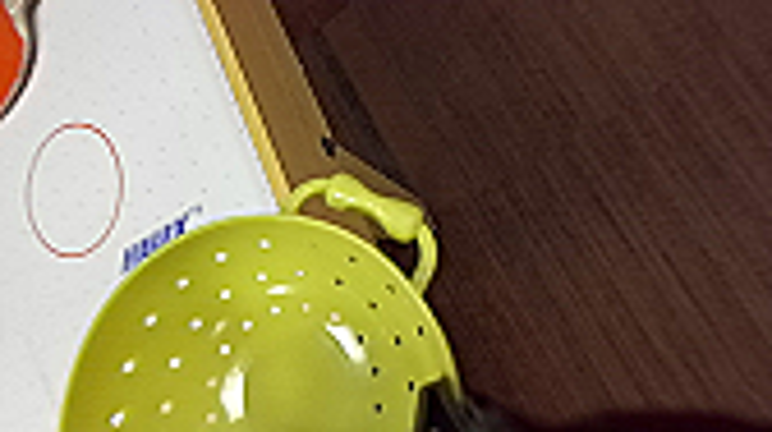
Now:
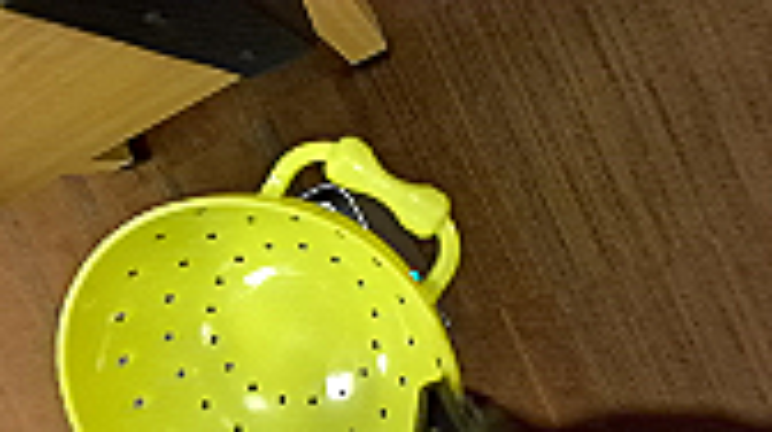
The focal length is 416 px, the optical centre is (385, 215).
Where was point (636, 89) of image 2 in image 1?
[654, 258]
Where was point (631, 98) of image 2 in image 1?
[651, 266]
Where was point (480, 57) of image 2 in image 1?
[514, 232]
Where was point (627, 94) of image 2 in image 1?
[647, 262]
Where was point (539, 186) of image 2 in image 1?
[580, 341]
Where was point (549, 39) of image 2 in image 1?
[571, 218]
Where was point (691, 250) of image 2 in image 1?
[734, 403]
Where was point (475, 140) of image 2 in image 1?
[517, 301]
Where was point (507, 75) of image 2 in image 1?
[540, 247]
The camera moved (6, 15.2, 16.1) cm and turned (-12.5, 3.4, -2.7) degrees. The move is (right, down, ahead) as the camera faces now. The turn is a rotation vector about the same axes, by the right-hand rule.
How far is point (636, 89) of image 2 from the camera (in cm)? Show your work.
In image 1: (654, 258)
Lens distortion: small
Without the rotation = (654, 258) rotated by (12.5, -3.4, 2.7) degrees = (620, 179)
Parallax in y = 179 - 89 = 90 px
Pixels from centre = 179 - 215 = -36 px
Depth = (focal length * move down - pixels from centre * move ahead) / parallax = (416 * 15.2 - (-36) * 16.1) / 90 = (6323.2 - (-579.6)) / 90 = 6902.8 / 90 = 76.7 cm
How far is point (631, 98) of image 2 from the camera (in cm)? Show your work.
In image 1: (651, 266)
Lens distortion: small
Without the rotation = (651, 266) rotated by (12.5, -3.4, 2.7) degrees = (616, 186)
Parallax in y = 186 - 98 = 88 px
Pixels from centre = 186 - 215 = -29 px
Depth = (focal length * move down - pixels from centre * move ahead) / parallax = (416 * 15.2 - (-29) * 16.1) / 88 = (6323.2 - (-466.9)) / 88 = 6790.1 / 88 = 77.2 cm
